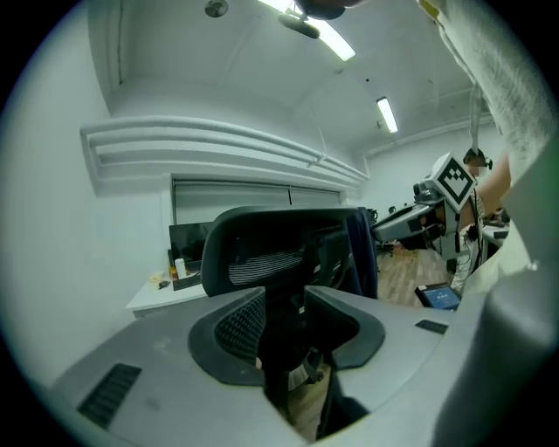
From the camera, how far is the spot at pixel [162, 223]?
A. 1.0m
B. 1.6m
A
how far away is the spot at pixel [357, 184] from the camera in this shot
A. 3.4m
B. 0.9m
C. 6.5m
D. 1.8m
A
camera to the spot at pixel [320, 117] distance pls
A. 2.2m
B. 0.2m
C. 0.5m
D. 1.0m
A
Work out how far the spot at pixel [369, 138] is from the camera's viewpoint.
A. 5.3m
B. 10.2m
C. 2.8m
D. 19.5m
C
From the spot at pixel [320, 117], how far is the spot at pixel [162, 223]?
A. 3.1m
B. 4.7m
A
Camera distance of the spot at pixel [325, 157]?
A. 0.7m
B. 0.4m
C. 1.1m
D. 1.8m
D
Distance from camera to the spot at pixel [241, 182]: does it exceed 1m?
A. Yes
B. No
A
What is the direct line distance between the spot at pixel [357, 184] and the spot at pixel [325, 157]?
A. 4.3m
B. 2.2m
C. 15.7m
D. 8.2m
B
